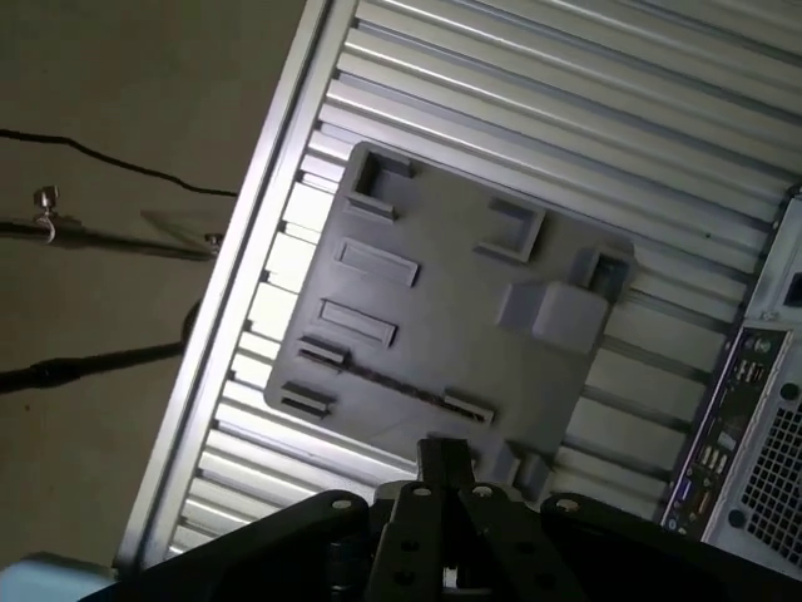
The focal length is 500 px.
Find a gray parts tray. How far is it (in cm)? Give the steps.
Location: (453, 310)
Edge pixels: (310, 270), (586, 371)
Apparent span = √((586 − 310)² + (371 − 270)²) = 294 px
Actual span ≈ 21.4 cm
Distance from the camera = focal length × actual span / apparent span = 500 × 21.4 / 294 = 36.4 cm
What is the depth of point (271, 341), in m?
0.371
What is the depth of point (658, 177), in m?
0.357
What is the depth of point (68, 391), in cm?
117.0
